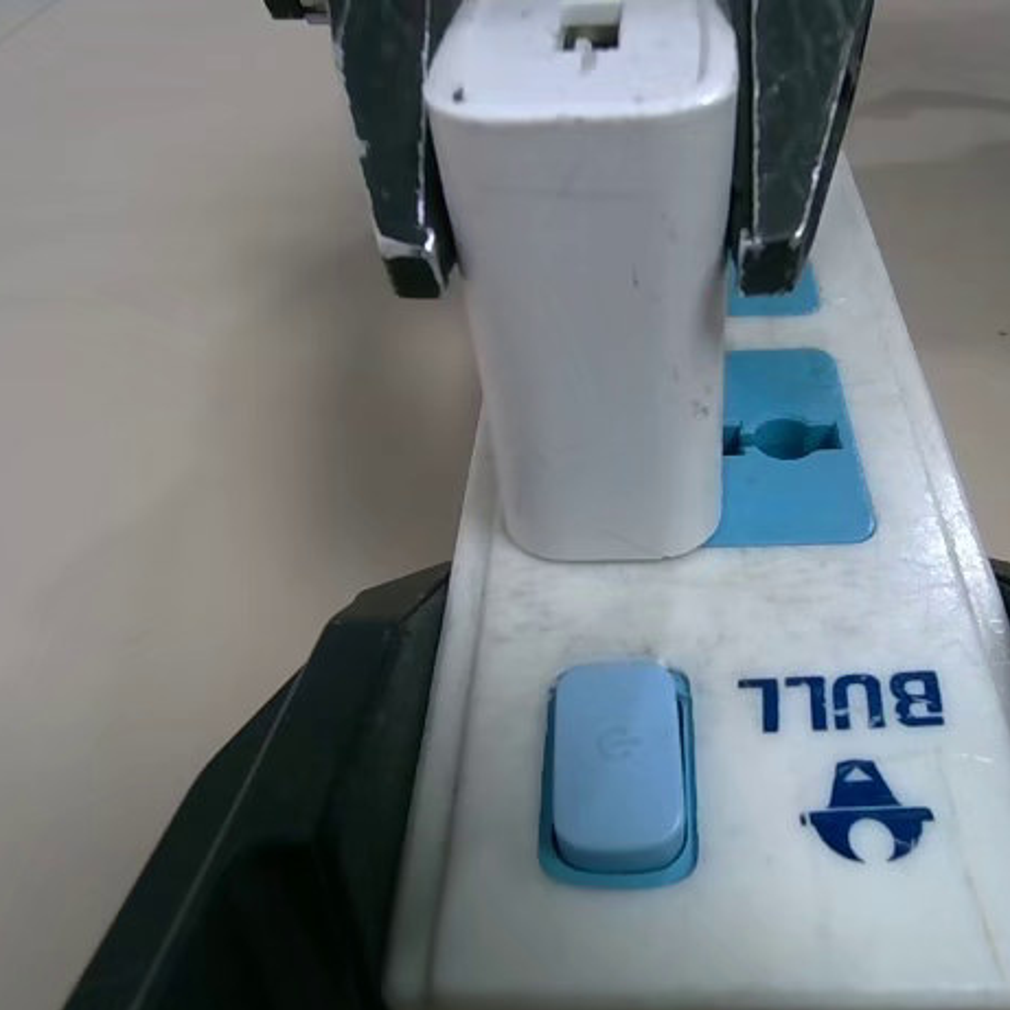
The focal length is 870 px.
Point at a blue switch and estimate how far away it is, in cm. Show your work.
Location: (618, 809)
Edge pixels: (613, 662), (621, 872)
Apparent size = √((621 − 613)² + (872 − 662)²) = 210 px
Real size ≈ 1.8 cm
Depth = focal length × real size ÷ apparent size = 870 × 1.8 ÷ 210 = 7.5 cm
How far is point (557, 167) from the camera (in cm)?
6.1
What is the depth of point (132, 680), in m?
0.121
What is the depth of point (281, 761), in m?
0.065
